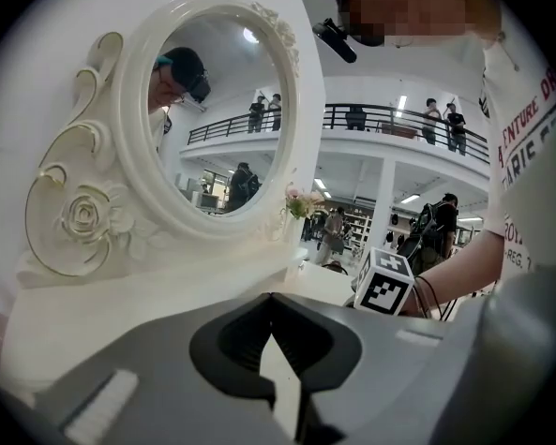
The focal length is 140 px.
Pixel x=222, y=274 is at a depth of 0.25 m.
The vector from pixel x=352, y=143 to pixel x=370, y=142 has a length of 0.38 m.
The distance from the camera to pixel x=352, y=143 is 2.54 m.
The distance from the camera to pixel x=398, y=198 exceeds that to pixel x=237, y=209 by 3.24 m.
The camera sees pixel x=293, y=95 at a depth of 0.42 m.
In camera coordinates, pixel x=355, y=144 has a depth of 2.51 m.
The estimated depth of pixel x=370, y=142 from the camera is 2.35 m.
